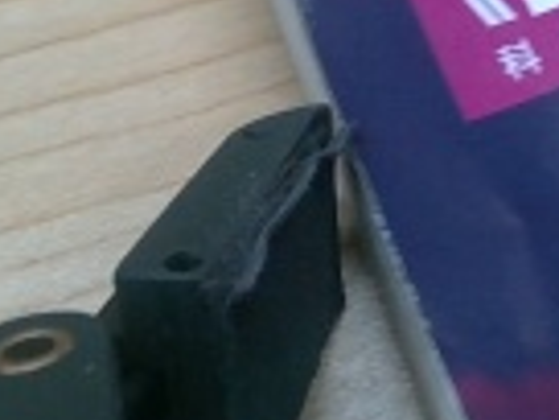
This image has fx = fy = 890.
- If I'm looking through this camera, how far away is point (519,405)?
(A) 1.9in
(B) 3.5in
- B
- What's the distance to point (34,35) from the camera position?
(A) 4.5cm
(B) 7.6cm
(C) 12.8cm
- C
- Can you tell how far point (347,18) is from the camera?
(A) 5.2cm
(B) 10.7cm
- B
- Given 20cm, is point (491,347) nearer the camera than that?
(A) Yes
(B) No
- A
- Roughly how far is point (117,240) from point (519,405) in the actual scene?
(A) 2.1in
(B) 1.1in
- A
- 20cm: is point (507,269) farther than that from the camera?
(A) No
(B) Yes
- A
